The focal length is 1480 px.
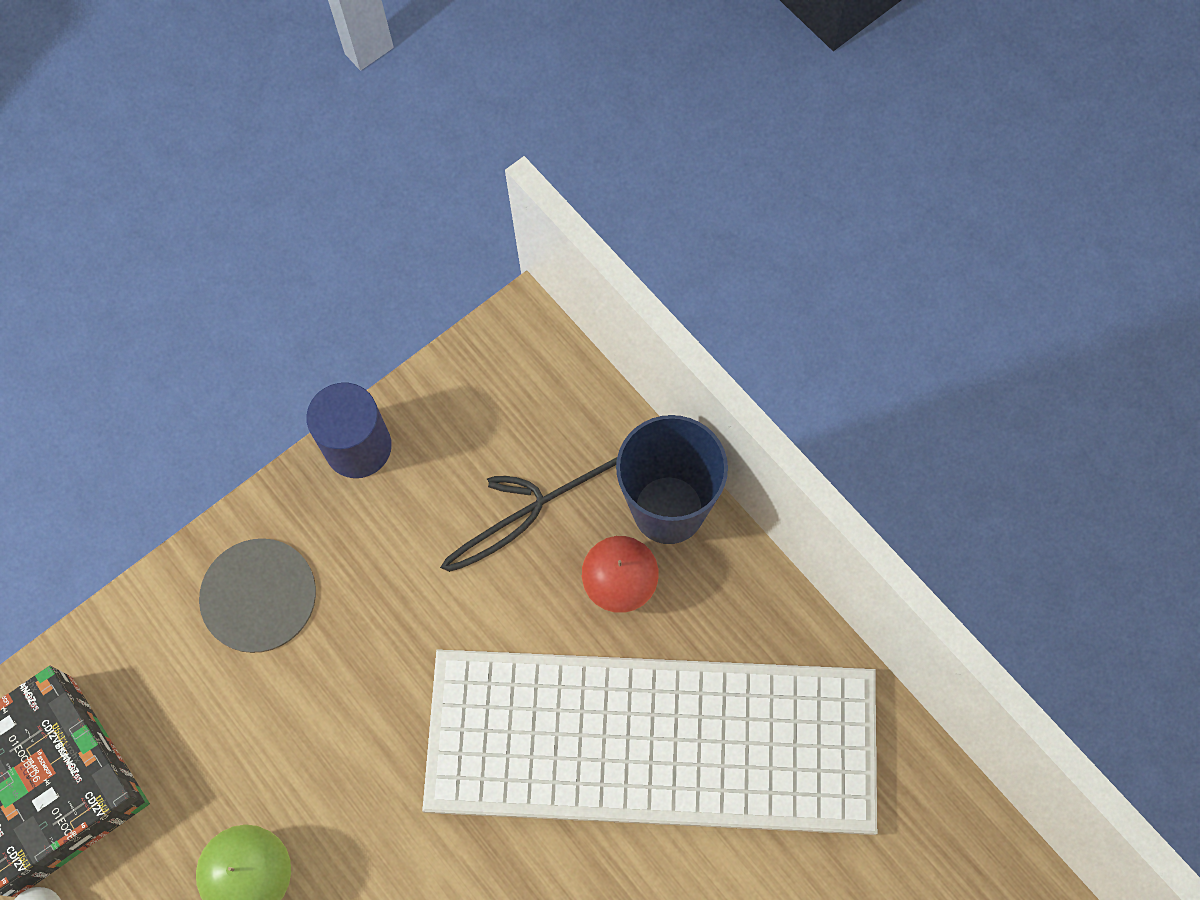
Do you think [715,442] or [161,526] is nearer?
[715,442]

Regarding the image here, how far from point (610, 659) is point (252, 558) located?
1.036 ft

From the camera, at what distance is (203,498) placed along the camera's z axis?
217.4cm

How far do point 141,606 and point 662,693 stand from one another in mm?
443

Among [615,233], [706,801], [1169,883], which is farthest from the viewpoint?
[615,233]

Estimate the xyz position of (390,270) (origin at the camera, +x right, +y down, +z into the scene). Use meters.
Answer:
(-0.324, -0.277, 2.292)

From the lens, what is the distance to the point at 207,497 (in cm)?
217.4

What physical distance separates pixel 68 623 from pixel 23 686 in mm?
82

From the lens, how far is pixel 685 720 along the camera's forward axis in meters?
1.188

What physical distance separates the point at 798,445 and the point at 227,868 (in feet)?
4.121

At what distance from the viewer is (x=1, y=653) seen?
2103 millimetres

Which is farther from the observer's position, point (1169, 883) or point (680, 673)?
point (680, 673)

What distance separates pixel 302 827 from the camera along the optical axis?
3.882 ft

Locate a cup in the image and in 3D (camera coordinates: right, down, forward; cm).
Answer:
(671, 476), at (6.1, 2.3, 126.8)

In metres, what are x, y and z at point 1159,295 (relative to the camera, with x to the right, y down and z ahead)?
(0.849, -0.234, 2.251)

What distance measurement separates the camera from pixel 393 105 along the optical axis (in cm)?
239.0

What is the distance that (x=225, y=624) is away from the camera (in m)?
1.236

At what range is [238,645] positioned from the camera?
123.0 centimetres
